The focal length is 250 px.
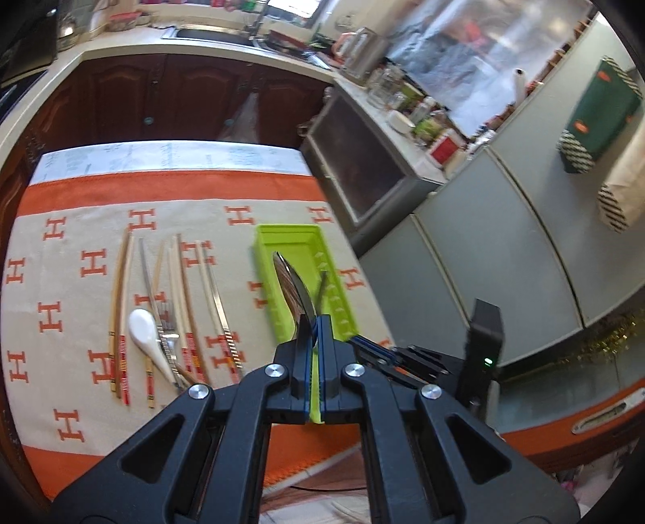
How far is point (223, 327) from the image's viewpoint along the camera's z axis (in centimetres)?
31.3

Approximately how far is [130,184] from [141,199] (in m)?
0.04

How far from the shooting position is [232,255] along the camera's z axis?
1.236 ft

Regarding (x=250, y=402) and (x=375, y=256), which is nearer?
(x=250, y=402)

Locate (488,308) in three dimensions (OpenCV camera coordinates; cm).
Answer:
(13.6, 4.4, 15.8)

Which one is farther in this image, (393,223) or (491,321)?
(393,223)

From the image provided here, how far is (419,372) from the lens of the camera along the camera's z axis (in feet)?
0.69

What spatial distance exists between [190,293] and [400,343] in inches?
29.33

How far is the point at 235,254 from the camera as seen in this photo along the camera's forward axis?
380 millimetres

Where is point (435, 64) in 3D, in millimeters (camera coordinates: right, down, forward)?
(561, -891, 814)

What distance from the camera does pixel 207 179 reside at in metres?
0.43

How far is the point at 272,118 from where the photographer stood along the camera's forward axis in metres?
1.01

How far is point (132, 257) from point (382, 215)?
29.87 inches

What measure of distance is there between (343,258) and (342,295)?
116 mm

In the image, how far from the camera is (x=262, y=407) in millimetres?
63

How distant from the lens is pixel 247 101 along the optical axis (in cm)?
86.9

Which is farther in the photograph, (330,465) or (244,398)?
(330,465)

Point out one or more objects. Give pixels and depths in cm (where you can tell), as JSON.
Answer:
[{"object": "metal spoon", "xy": [291, 284]}, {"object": "green tray", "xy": [296, 238], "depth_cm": 43.8}]
